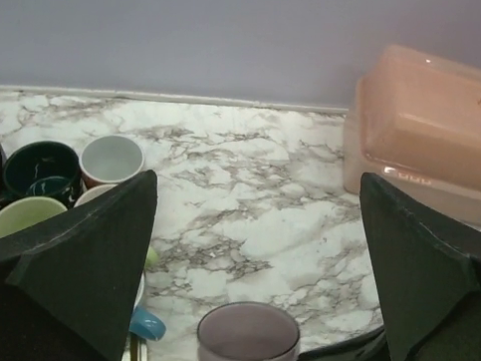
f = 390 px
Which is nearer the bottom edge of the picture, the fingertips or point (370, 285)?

Point (370, 285) is closer to the bottom edge than the fingertips.

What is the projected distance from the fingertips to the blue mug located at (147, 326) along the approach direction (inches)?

Close to 1.0 in.

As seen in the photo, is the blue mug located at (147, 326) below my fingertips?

Yes.

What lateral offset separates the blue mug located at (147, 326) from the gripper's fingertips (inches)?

It comes to 5.2 in to the left.

